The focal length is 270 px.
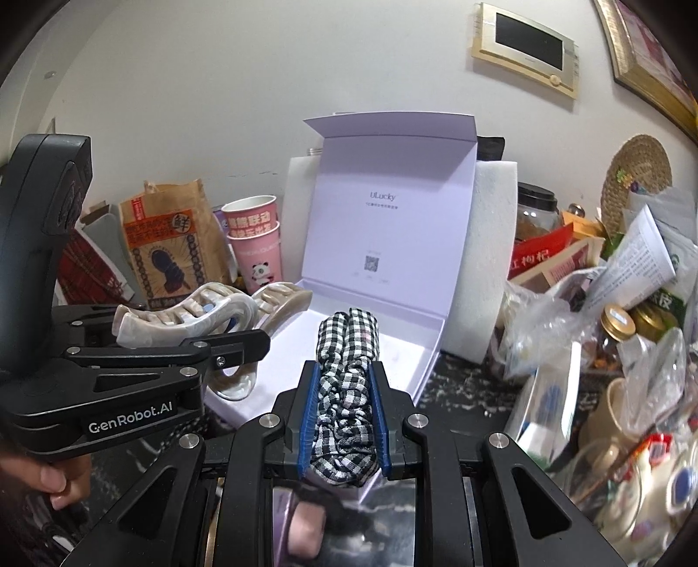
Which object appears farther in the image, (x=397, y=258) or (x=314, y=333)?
(x=314, y=333)

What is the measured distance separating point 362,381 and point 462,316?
239mm

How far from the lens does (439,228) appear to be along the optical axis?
29.7 cm

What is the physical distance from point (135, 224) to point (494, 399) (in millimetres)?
571

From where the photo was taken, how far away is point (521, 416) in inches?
7.24

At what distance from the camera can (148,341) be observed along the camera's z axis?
0.312 ft

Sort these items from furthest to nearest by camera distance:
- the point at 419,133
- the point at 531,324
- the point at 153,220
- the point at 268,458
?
the point at 153,220 → the point at 419,133 → the point at 531,324 → the point at 268,458

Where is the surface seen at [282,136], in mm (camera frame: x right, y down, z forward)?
(-143, -374, 531)

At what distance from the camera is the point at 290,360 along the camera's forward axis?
0.34 m

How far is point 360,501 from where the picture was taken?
0.628ft

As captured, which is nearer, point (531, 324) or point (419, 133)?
point (531, 324)

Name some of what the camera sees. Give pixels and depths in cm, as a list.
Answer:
- black-and-white gingham fabric scrunchie (347, 374): 11.3 cm

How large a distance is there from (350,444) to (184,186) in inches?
15.52

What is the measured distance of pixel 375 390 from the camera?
96 mm

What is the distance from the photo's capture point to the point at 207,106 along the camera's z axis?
51.9 centimetres

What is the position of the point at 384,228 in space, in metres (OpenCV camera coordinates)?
(0.051, -0.088, 0.332)

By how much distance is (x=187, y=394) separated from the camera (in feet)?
0.25

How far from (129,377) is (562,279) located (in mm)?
342
